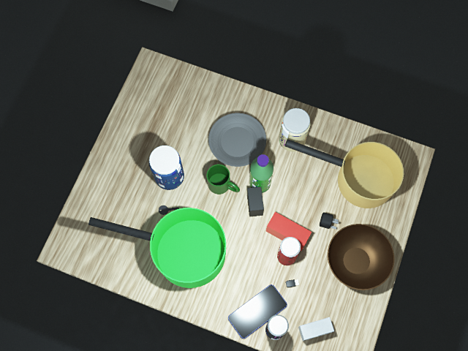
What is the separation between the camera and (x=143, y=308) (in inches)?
96.11

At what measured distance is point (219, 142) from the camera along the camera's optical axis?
182.9cm

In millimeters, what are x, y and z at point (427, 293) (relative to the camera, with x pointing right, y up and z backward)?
(768, -469, -2458)

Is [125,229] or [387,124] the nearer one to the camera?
[125,229]

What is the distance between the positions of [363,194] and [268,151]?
30.0 cm

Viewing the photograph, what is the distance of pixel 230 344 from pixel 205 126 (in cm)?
97.2

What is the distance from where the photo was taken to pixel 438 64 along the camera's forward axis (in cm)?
278.3

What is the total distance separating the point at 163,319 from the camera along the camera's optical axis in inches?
95.57

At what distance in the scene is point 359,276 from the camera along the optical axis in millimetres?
1704

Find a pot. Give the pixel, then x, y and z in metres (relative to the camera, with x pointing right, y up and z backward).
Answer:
(363, 172), at (0.376, 0.010, -1.801)

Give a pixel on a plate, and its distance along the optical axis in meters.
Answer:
(237, 140), 1.834 meters

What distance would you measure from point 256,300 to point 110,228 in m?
0.44

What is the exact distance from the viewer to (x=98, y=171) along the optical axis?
1808 millimetres

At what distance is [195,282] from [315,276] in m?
0.34

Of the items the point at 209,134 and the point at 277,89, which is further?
the point at 277,89

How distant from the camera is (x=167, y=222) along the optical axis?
169.6 cm

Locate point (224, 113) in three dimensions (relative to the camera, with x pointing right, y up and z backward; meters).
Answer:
(-0.030, 0.186, -1.866)

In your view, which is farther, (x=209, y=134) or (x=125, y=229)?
(x=209, y=134)

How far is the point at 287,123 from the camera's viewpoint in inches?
66.79
